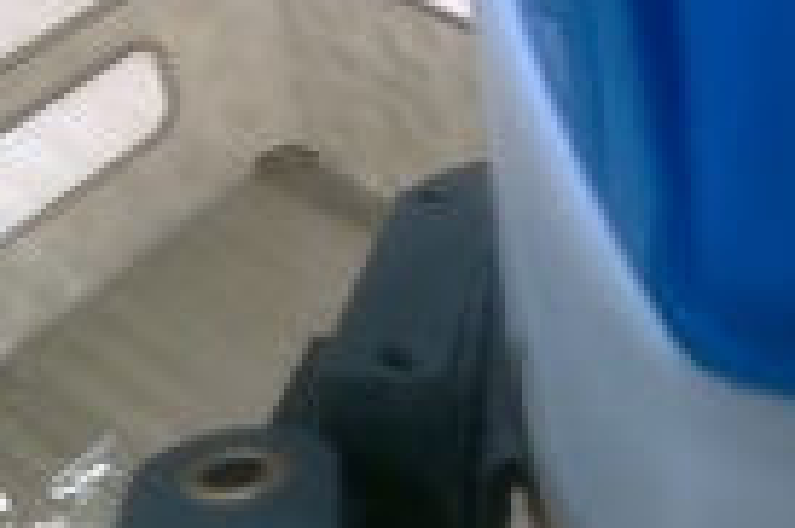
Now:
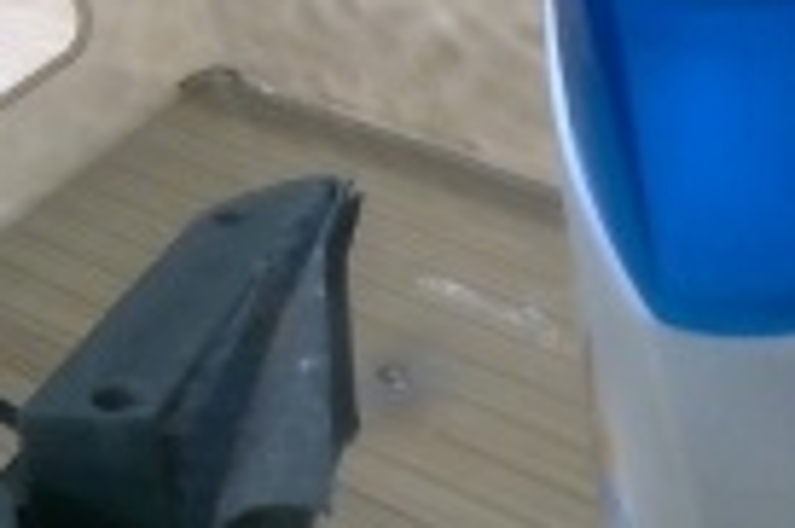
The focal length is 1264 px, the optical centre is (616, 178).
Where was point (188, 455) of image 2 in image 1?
on the gripper
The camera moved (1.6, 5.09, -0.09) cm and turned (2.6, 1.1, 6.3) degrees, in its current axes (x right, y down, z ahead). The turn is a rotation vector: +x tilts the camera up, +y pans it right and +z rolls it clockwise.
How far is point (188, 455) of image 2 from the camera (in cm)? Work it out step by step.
In image 1: it moves with the camera, so can't triangulate
Depth by eye ≈ 6.8 cm
